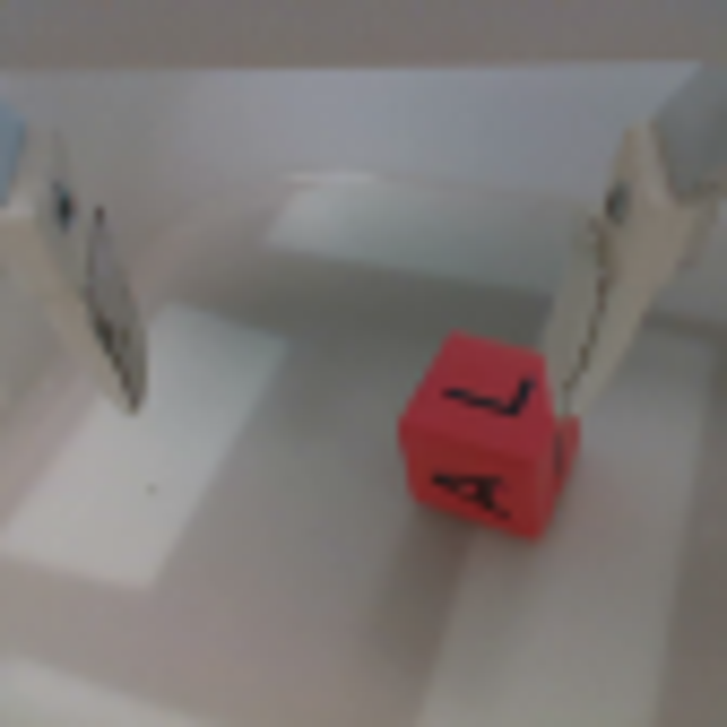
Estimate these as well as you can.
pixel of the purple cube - not in view
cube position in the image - (480, 419)
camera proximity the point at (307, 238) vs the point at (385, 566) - the point at (385, 566)
